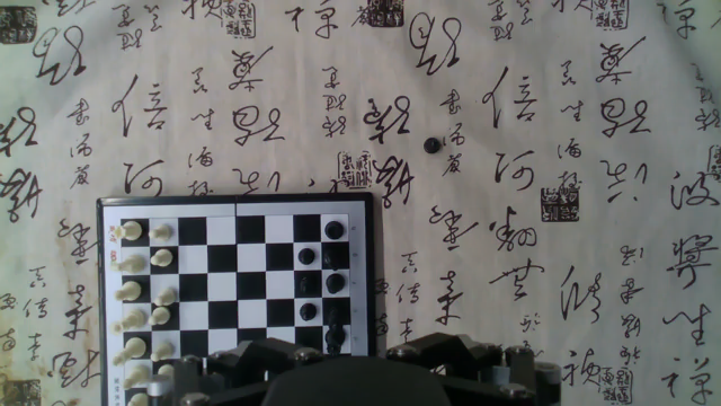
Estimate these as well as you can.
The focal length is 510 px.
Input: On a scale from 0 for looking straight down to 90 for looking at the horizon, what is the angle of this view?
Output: 1 deg
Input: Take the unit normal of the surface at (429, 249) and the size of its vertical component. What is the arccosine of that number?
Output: 0 deg
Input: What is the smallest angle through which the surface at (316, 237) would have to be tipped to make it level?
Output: 2 deg
